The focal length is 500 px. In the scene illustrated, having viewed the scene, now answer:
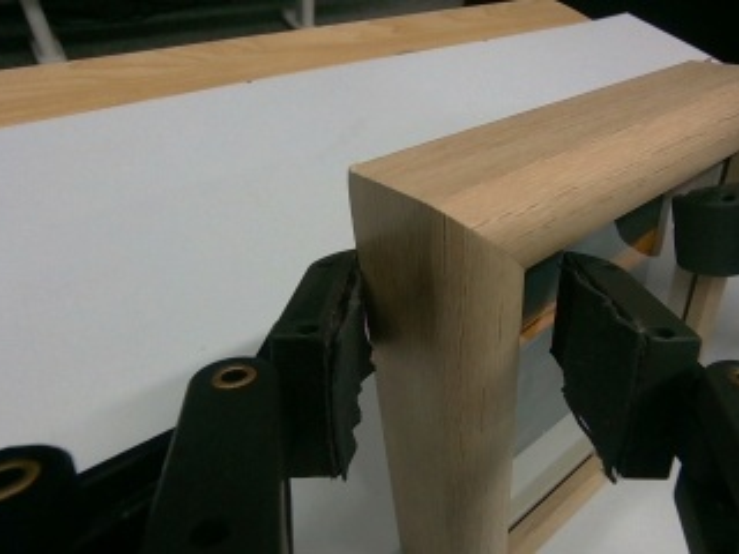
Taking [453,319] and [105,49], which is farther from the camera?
[105,49]

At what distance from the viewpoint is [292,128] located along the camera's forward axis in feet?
0.958

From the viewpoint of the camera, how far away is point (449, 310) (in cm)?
7.8

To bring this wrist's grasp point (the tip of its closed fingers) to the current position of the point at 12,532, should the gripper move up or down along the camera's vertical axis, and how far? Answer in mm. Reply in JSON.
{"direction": "down", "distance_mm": 19}

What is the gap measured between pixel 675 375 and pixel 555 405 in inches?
2.33

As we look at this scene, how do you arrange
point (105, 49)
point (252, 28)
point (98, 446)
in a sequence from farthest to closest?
point (252, 28) > point (105, 49) > point (98, 446)

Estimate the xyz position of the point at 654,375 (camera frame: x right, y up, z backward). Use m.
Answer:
(0.037, -0.013, -0.061)

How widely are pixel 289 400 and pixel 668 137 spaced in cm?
9.1

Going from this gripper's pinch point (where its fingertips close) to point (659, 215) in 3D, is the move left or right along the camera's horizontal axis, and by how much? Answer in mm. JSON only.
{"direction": "right", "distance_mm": 52}

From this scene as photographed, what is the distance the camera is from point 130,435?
170mm

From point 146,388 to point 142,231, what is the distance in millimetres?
79

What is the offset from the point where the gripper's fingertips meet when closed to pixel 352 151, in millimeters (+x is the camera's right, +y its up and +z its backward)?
(-29, 78, -170)

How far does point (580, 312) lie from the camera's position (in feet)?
0.263

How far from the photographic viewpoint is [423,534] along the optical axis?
117mm

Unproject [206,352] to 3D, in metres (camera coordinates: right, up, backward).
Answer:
(-0.060, -0.028, -0.192)

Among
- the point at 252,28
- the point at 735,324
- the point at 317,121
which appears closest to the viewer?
the point at 735,324

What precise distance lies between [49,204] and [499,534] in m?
0.231

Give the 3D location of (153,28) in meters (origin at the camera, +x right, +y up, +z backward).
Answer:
(-0.687, 0.797, -1.670)

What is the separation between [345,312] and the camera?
8.5cm

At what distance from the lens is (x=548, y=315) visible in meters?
0.098

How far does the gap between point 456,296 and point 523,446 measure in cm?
5.7

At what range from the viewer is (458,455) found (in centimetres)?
9.3

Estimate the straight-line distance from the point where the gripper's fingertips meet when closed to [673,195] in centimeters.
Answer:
6.2

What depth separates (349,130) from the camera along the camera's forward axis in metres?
0.296

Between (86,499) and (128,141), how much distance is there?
0.242m

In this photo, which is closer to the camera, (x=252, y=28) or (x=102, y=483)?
(x=102, y=483)

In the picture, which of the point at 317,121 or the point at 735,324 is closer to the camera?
the point at 735,324
